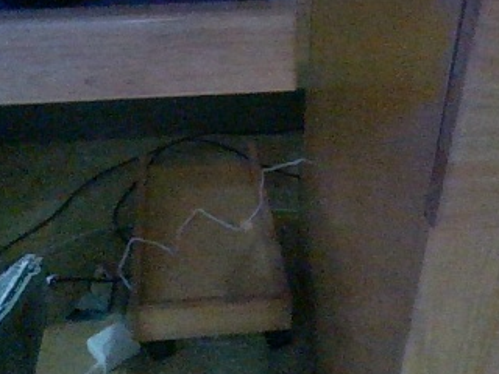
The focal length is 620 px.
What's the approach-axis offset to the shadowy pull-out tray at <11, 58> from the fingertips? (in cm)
approximately 23.4 cm
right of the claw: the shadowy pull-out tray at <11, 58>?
nope
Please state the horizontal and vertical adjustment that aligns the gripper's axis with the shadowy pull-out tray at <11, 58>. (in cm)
left 13.3 cm, down 5.8 cm
